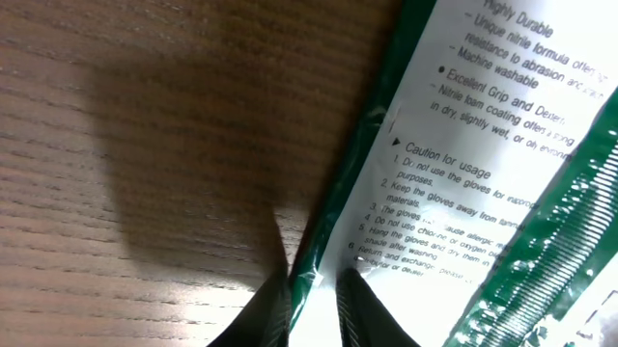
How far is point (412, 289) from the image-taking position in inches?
3.71

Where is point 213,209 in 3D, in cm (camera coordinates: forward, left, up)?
(8.0, 2.5, -0.9)

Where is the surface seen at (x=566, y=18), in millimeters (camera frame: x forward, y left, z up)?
(68, -56, 34)

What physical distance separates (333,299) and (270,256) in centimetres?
2.4

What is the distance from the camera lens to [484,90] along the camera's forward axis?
0.073 m

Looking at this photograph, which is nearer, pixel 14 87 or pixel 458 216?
pixel 14 87

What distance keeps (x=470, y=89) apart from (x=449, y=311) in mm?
70

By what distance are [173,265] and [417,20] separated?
0.280 feet

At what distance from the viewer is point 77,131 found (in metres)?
0.067

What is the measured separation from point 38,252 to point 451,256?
0.108 m

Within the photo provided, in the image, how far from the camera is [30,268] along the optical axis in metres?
0.076

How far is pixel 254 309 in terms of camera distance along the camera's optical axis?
67 millimetres

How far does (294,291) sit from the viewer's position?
0.300ft

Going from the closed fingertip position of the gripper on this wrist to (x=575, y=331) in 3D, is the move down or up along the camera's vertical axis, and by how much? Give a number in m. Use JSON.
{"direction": "down", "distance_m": 0.021}

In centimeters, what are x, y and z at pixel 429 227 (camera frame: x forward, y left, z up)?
(8.6, -3.2, -1.5)

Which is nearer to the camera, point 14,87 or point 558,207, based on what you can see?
point 14,87

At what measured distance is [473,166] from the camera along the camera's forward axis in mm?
80

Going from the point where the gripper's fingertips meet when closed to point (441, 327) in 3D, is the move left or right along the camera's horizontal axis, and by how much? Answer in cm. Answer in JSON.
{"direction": "right", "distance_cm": 4.4}

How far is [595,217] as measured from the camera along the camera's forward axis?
0.295 feet

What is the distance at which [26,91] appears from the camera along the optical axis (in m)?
0.062

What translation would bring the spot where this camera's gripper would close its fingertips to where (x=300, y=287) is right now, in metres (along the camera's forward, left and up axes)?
(-0.004, 0.002, 0.001)

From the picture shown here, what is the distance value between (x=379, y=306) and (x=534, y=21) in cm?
7.1

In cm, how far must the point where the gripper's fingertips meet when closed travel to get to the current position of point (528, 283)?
6.9

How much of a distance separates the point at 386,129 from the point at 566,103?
0.044 m
